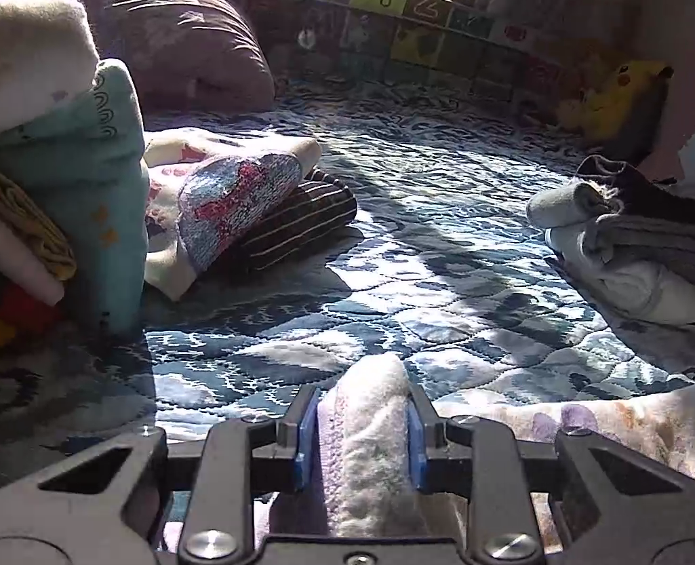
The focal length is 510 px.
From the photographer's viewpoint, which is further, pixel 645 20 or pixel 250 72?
pixel 645 20

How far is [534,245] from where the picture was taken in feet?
1.944

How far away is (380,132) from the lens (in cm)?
113.6

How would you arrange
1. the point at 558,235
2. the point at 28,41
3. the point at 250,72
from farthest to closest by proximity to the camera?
the point at 250,72 > the point at 558,235 > the point at 28,41

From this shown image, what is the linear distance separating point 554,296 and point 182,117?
0.793m

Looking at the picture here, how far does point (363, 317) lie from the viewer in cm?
36.3

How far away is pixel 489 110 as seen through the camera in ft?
5.622

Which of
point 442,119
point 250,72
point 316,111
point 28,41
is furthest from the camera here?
point 442,119

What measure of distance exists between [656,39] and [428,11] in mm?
914

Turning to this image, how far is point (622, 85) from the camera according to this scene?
1552 mm

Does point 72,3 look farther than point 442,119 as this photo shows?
No

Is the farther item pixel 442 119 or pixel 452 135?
pixel 442 119

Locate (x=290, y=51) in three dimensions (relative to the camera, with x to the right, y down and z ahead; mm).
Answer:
(-189, -752, 1521)

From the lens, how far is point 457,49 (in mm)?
1602

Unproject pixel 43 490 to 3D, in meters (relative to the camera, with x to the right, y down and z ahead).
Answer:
(-0.052, 0.035, 0.069)

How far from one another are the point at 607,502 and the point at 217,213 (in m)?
0.334

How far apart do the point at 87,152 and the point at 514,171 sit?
0.927m

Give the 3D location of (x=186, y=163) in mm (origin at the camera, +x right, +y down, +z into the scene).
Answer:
(-137, -101, 407)

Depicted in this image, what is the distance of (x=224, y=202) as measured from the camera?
14.37 inches

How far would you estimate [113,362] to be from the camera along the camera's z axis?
0.270 metres

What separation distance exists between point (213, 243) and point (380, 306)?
0.132 m

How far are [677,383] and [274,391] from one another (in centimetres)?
33.5

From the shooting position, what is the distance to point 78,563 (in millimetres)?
52
